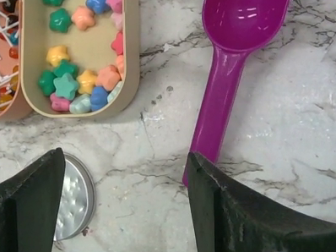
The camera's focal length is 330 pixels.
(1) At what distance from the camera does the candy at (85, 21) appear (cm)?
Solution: Looks like 30.8 cm.
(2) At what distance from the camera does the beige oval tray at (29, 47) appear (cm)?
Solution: Looks like 30.4 cm.
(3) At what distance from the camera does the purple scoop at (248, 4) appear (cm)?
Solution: Looks like 24.8 cm.
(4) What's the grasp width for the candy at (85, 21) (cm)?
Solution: 2.2 cm wide.
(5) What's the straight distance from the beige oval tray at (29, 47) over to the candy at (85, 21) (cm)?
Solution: Roughly 5.6 cm.
